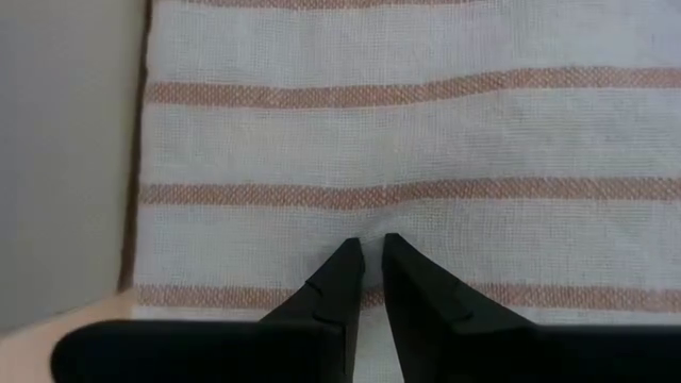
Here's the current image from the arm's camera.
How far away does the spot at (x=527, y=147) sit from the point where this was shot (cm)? 10.3
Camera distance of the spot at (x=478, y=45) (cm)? 10.5
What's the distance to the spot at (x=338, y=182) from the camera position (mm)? 107
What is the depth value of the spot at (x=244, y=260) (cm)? 10.9
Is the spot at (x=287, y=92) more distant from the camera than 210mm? No
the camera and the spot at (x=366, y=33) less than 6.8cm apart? No
